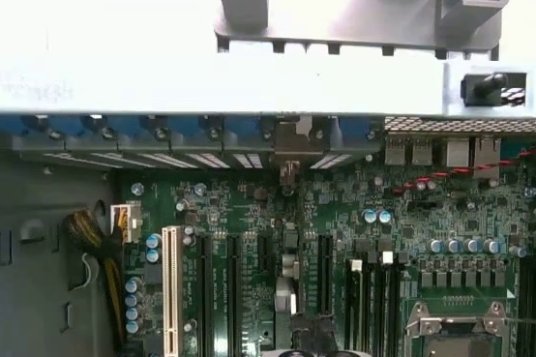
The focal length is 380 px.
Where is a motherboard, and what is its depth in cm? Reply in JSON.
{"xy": [412, 269], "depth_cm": 26.6}
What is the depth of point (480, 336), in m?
0.269
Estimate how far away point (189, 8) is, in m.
0.267
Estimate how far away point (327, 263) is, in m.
0.258
